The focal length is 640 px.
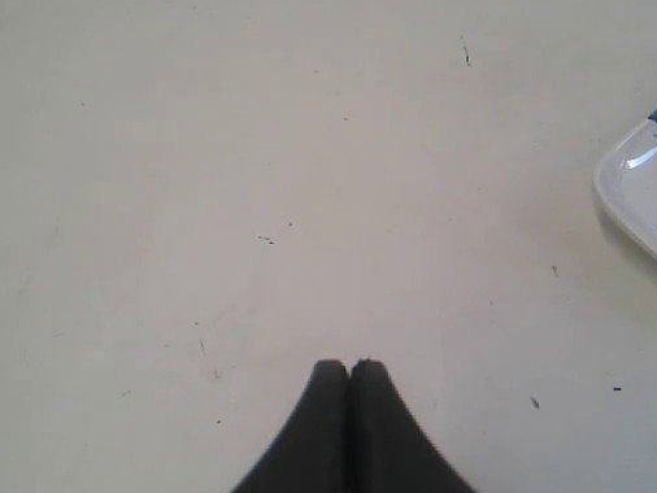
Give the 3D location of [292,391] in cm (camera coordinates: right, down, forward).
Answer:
(-1.5, 6.0, 26.6)

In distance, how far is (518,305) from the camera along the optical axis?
30.0 cm

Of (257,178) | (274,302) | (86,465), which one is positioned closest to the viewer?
(86,465)

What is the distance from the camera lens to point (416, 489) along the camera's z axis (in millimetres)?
76

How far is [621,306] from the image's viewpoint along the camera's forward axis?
0.301 meters

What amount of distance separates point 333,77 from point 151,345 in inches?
9.39

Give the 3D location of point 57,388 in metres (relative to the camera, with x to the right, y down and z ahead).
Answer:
(-0.111, 0.058, 0.268)

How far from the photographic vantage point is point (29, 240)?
328mm

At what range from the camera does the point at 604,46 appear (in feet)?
1.547

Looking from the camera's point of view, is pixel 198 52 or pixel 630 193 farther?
pixel 198 52

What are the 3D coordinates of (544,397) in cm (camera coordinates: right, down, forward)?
(8.9, 6.3, 26.5)

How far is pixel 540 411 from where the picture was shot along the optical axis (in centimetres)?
26.1

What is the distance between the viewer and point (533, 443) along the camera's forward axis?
251 millimetres

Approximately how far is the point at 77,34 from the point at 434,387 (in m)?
0.383

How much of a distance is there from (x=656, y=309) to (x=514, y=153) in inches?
4.95

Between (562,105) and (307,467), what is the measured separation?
1.281 feet

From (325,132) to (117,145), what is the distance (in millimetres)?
125

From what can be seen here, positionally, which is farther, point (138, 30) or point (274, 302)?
point (138, 30)

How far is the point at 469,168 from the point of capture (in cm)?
37.2

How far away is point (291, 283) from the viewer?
30.8 cm

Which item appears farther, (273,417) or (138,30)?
(138,30)

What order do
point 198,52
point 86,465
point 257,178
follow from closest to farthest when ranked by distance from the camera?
point 86,465
point 257,178
point 198,52

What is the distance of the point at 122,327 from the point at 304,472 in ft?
0.748
